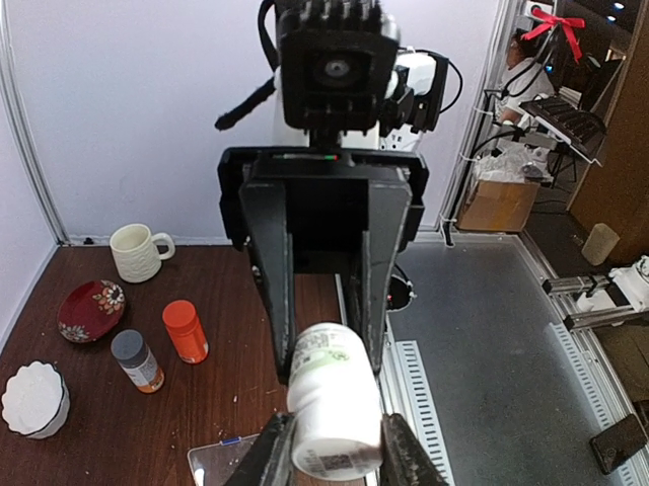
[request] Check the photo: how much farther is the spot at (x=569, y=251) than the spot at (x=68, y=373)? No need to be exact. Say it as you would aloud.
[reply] One thousand six hundred ninety-seven millimetres.
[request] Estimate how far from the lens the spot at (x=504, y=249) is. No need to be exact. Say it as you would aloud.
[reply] Eight hundred nineteen millimetres.
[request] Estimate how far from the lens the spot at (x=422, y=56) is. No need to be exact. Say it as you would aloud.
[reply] Three hundred ninety-six millimetres.
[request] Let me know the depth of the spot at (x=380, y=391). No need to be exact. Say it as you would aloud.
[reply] Five hundred fifteen millimetres.
